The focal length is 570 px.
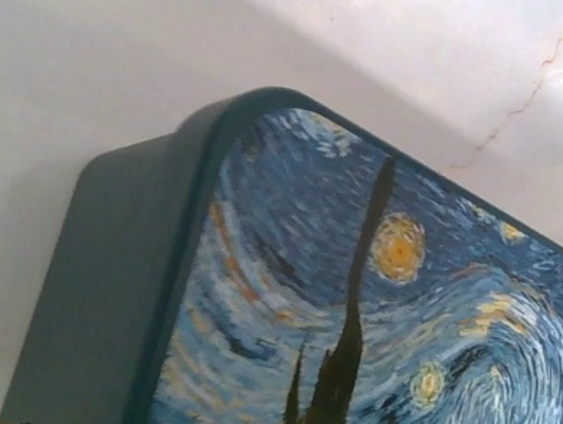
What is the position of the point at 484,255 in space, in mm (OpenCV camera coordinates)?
(42, 9, 114)

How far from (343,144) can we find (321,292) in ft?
0.079

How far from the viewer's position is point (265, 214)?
84mm

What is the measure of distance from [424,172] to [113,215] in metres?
0.058

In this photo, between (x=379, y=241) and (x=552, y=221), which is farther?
(x=552, y=221)

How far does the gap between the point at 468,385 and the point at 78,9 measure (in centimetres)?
12.6

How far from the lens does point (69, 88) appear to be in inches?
5.58

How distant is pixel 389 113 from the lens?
20.4 centimetres

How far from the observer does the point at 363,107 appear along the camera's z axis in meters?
0.197

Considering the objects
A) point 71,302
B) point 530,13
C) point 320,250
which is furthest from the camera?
point 530,13

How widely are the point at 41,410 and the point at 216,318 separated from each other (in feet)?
0.161

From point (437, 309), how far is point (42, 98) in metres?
0.103

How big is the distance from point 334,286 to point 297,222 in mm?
13

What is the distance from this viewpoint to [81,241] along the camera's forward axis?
0.121 metres

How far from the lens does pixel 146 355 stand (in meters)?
0.074

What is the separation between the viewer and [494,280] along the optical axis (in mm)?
116

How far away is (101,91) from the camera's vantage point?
0.479ft

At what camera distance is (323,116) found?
0.296 ft

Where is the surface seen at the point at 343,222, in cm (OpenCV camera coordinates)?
(1.0, 0.2, 9.2)

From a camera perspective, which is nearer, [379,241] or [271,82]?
[379,241]

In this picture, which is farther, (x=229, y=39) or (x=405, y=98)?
(x=405, y=98)

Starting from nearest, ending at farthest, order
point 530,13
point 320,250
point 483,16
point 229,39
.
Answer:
point 320,250
point 229,39
point 483,16
point 530,13

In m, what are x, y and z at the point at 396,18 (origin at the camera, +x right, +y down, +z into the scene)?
(0.042, -0.070, 0.207)
